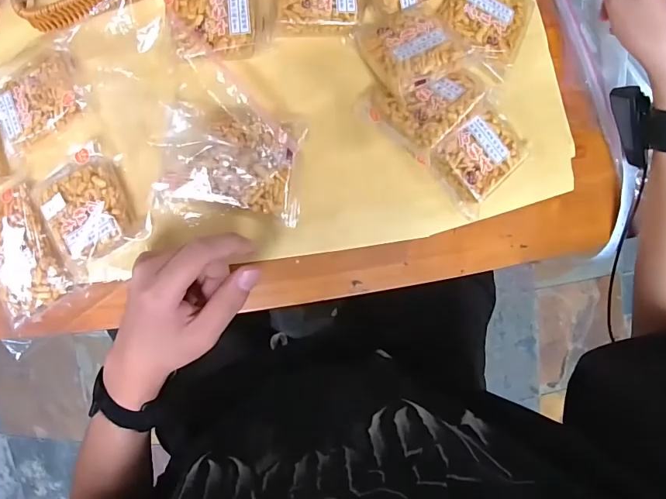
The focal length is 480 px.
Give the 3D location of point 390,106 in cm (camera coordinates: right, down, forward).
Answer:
(4.5, -11.1, 35.9)

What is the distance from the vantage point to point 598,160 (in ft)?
1.319

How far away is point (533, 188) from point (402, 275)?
0.141 metres

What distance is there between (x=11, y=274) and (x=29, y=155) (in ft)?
0.345

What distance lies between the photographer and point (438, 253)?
396mm

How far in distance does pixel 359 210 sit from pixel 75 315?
0.857ft

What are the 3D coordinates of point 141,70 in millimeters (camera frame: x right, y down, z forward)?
(-161, -147, 355)

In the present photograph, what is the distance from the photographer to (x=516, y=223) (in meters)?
0.398

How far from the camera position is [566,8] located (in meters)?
0.390

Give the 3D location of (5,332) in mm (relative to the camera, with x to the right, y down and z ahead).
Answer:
(-297, 81, 356)

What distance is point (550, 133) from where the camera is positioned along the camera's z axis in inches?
15.51

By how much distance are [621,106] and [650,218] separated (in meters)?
0.103

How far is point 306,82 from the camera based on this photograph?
376mm

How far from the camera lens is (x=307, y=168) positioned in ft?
1.243

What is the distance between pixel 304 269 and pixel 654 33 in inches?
13.75

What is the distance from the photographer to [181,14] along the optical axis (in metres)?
0.341

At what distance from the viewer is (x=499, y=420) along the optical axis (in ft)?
1.091
